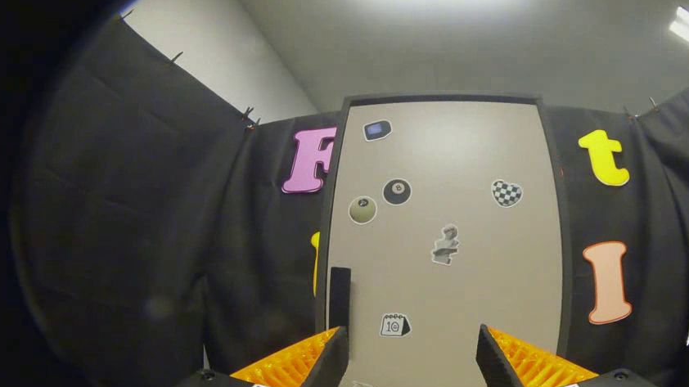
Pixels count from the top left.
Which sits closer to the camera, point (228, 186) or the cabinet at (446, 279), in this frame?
the cabinet at (446, 279)
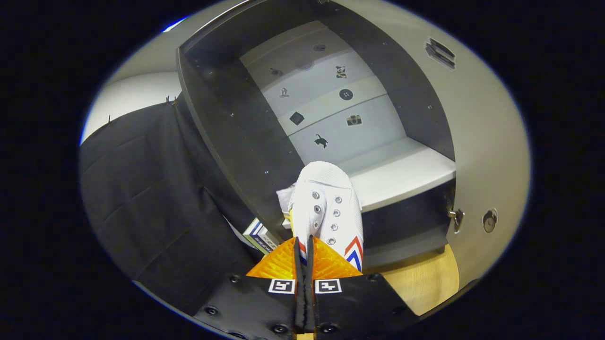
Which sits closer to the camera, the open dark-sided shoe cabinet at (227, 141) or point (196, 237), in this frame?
the open dark-sided shoe cabinet at (227, 141)
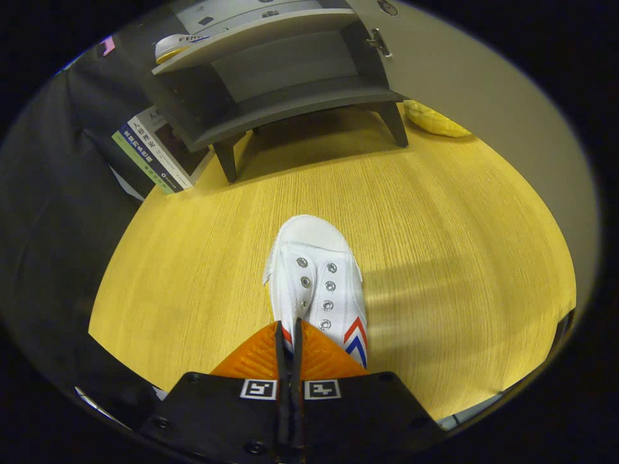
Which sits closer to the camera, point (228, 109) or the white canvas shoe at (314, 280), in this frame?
the white canvas shoe at (314, 280)
